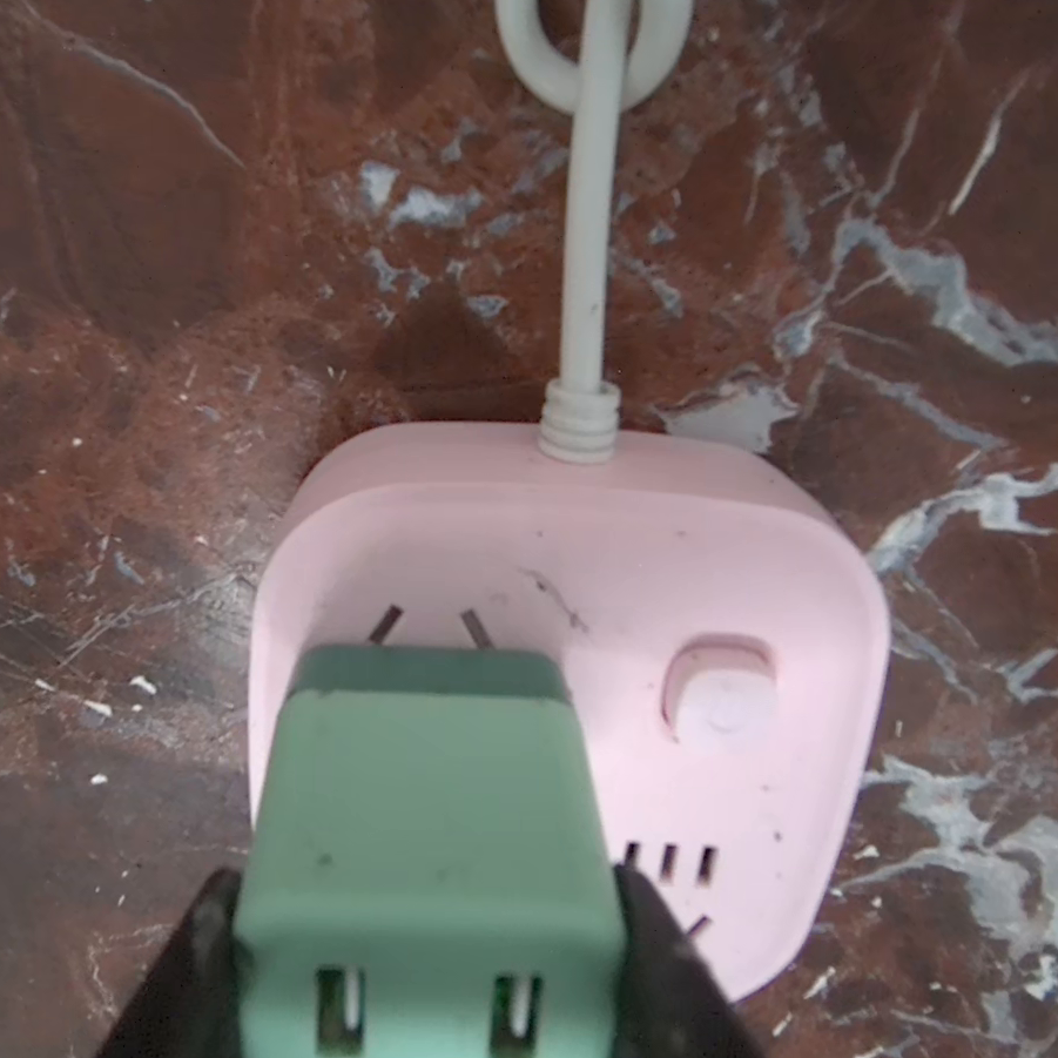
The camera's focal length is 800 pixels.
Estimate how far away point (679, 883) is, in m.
0.134
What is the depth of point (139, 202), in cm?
12.9
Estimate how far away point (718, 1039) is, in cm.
6.7
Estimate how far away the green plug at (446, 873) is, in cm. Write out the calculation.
Real span ~ 3.9 cm
Edge pixels: (248, 867), (612, 878)
Span in the image = sqrt((612 - 248)**2 + (878 - 867)**2) = 364 px
Distance = focal length * real span / span in the image = 800 * 3.9 / 364 = 8.6 cm
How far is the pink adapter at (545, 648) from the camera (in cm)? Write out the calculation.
Real span ~ 9.8 cm
Edge pixels: (278, 543), (860, 772)
Span in the image = sqrt((860 - 278)**2 + (772 - 543)**2) = 625 px
Distance = focal length * real span / span in the image = 800 * 9.8 / 625 = 12.5 cm
